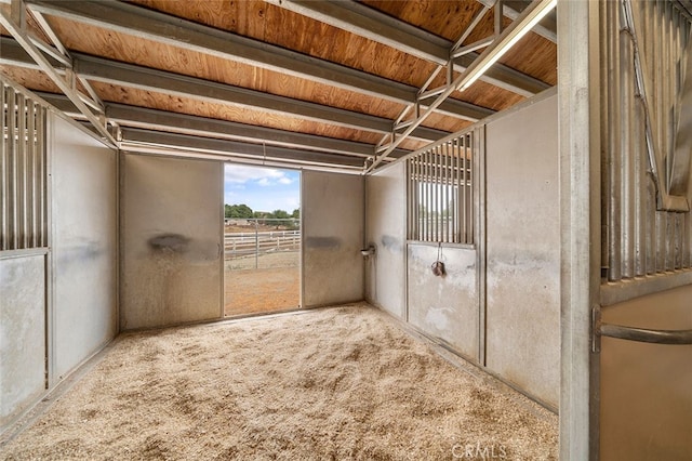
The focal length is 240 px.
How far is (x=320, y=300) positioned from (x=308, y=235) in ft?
3.36

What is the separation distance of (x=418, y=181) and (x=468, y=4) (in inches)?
62.9

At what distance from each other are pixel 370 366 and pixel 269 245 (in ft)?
22.2

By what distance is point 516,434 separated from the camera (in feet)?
4.68

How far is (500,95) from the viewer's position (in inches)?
98.6

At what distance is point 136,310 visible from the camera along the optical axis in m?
2.89

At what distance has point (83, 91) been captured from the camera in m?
2.34

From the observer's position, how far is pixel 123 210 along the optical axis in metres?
2.84

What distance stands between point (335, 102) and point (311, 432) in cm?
281

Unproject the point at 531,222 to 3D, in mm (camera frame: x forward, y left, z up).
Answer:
(1743, -1320, 58)

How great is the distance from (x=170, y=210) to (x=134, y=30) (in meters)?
2.01

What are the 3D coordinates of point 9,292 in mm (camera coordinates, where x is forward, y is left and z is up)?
(1508, 2073, -383)

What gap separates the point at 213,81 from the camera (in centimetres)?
222

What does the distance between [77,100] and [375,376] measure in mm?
3192

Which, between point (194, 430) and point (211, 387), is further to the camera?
point (211, 387)

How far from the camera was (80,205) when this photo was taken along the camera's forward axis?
217 cm

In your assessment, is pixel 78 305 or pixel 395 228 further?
pixel 395 228

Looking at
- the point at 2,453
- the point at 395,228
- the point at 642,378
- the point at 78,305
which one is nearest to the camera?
the point at 642,378

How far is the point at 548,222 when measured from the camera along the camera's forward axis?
1.64 meters

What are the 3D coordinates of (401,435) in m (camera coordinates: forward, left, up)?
(1.42, -0.32, -1.19)

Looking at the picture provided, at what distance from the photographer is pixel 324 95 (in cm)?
250

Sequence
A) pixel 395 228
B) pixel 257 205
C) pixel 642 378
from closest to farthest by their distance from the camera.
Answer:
1. pixel 642 378
2. pixel 395 228
3. pixel 257 205
